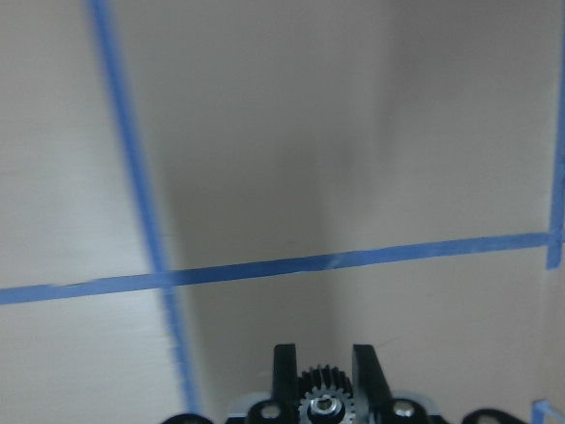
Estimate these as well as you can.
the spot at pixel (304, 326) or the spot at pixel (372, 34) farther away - The spot at pixel (304, 326).
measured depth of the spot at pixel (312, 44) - 23.5cm.
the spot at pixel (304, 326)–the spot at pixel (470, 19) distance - 20.0cm.
